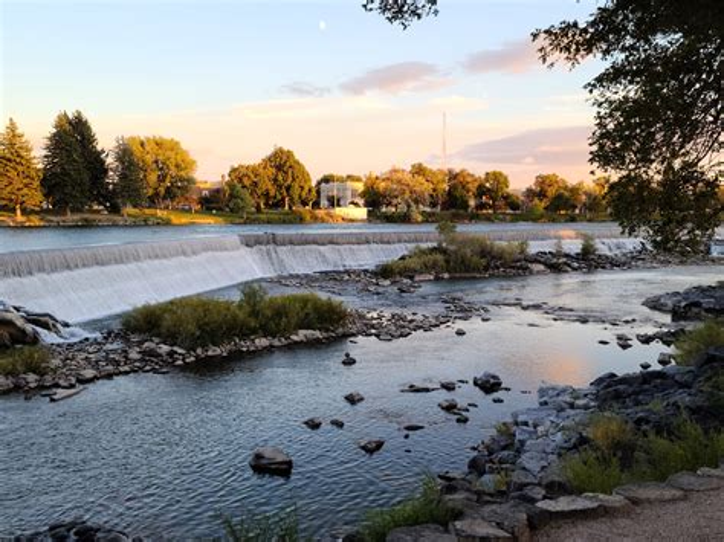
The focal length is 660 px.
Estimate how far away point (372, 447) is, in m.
9.359
